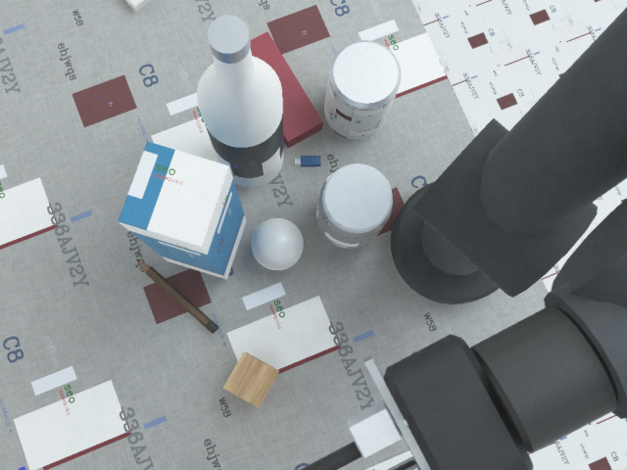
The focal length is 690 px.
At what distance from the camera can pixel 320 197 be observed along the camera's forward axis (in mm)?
704

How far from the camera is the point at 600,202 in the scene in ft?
5.577

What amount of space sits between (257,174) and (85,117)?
223 mm

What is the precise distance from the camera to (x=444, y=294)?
736 mm

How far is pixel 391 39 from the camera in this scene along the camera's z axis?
0.823 m

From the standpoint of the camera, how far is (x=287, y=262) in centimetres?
72.9

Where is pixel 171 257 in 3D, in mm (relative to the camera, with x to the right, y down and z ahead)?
(-145, 22, 700)

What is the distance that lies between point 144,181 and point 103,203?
0.819ft

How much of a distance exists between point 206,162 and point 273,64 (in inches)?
10.72

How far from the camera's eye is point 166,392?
74.2cm

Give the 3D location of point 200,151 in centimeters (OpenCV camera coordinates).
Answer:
(-13.1, -9.7, 79.1)

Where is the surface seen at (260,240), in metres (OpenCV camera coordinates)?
(-0.056, 0.006, 0.724)

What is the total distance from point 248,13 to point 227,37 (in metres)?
0.351

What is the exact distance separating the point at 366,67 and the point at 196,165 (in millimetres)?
238

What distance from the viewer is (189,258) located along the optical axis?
65.4 cm

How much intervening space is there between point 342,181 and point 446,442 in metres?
0.358

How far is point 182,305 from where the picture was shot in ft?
2.463

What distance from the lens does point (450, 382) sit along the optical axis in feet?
1.234
